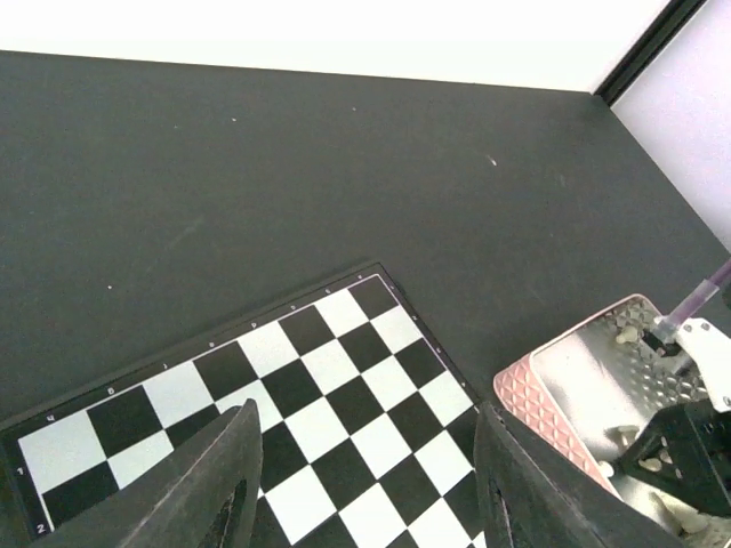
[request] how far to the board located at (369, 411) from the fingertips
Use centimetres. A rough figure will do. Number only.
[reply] 22
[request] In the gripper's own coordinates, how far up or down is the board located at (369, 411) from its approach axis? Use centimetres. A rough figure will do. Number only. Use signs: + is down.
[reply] 14
